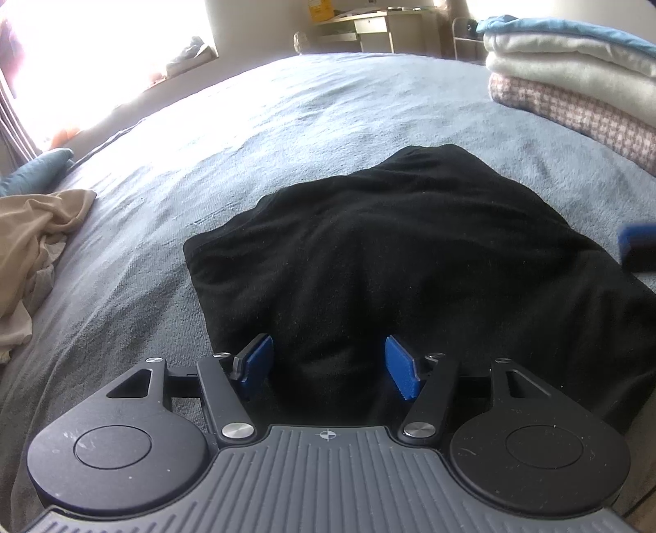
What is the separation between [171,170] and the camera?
17.15 inches

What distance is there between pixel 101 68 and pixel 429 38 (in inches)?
94.40

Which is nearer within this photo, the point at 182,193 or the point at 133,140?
the point at 182,193

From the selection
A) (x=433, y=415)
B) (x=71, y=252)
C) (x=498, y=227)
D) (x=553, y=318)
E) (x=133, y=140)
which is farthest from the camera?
(x=133, y=140)

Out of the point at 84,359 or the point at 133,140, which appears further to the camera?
the point at 133,140

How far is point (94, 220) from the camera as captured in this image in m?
0.408

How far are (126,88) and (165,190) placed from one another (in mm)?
2239

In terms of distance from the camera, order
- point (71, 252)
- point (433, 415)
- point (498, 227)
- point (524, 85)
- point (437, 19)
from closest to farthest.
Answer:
point (433, 415) → point (498, 227) → point (524, 85) → point (71, 252) → point (437, 19)

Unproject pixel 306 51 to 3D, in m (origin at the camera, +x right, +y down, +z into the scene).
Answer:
(-0.123, -1.171, 1.336)

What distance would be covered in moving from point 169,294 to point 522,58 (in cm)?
48.0

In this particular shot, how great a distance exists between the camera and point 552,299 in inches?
5.26

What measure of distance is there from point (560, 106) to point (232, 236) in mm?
423

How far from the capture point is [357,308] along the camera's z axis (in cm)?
16.3

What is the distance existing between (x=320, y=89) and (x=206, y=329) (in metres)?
0.561

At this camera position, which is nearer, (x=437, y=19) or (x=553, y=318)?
(x=553, y=318)

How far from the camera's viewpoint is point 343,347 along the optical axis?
0.149 meters

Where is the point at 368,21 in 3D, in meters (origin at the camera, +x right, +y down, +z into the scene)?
(0.223, -1.434, 1.329)

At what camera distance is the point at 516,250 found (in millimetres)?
158

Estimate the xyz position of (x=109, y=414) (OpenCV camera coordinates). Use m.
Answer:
(-0.057, 0.037, 0.058)

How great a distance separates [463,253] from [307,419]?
122 millimetres

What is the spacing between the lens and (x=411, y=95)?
1.420 ft

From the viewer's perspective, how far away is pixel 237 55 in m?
1.655

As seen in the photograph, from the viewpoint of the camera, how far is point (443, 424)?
6.2 cm
